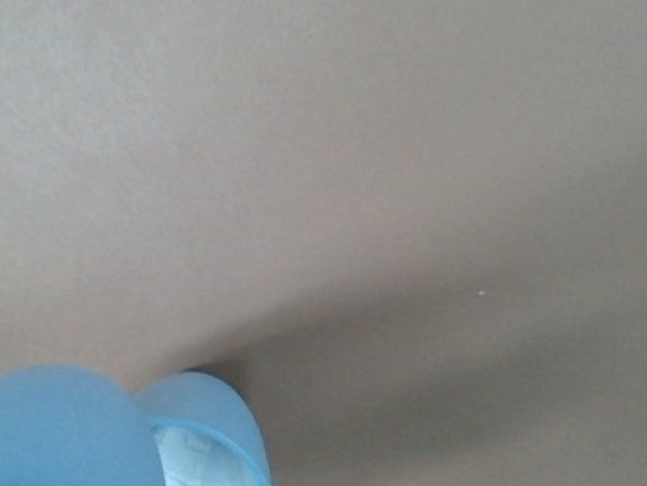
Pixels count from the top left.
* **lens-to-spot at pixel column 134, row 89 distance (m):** 0.342
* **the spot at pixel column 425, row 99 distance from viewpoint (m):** 0.353
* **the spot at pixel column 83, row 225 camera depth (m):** 0.346
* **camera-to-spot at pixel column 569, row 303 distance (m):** 0.368
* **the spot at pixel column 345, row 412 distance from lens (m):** 0.366
